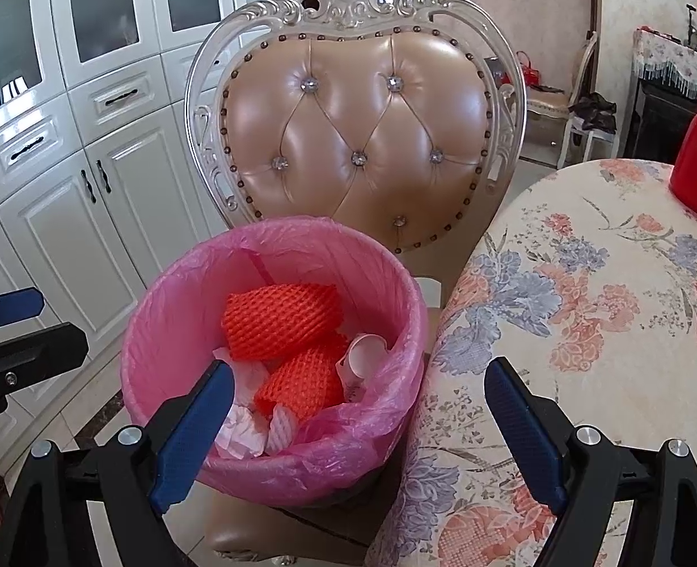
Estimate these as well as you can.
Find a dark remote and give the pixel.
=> Can't see any dark remote.
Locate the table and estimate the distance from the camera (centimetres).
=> (641, 323), 24.4 centimetres
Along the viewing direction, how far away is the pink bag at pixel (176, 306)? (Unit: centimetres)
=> 30.4
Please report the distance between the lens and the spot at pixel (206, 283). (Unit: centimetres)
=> 32.8
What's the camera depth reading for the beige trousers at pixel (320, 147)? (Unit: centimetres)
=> Not in view.
